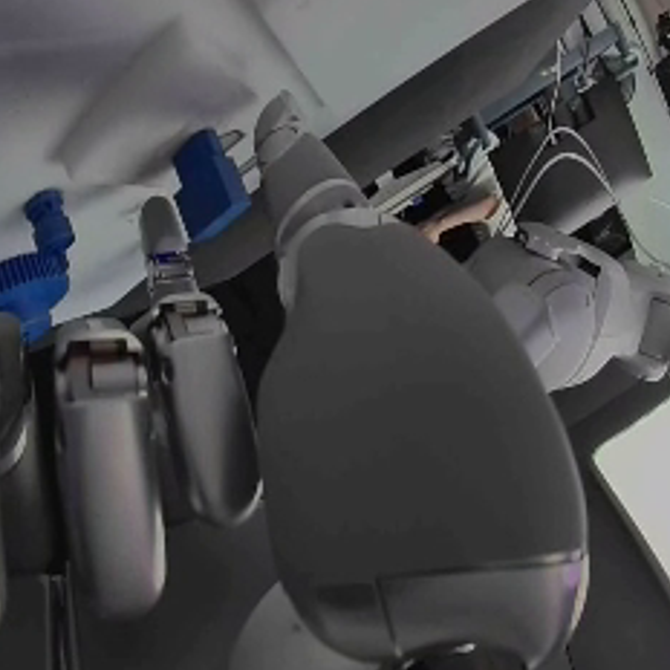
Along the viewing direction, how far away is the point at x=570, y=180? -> 1132 mm
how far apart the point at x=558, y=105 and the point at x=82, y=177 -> 1455 mm
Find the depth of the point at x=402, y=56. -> 168 mm
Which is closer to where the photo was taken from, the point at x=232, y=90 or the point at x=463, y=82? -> the point at x=232, y=90
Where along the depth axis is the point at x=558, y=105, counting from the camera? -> 1127 mm
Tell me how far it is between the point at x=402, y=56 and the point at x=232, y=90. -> 101 mm
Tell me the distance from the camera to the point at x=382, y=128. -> 317 mm
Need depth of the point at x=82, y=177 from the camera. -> 93 mm
